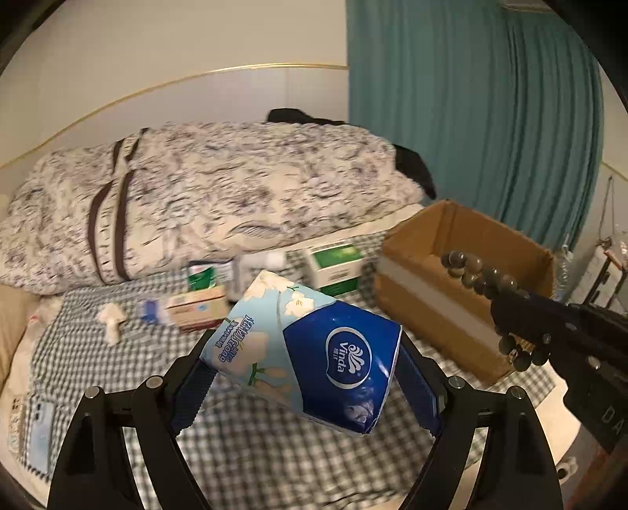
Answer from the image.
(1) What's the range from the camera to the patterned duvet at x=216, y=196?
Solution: 53 centimetres.
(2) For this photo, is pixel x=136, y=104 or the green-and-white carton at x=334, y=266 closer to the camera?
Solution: The green-and-white carton at x=334, y=266.
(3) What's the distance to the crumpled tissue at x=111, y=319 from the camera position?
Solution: 35 centimetres.
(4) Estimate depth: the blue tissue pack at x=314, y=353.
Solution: 9 centimetres.
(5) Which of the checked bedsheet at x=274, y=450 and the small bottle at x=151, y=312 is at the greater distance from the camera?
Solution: The small bottle.
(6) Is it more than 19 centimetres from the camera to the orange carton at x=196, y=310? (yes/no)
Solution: Yes.
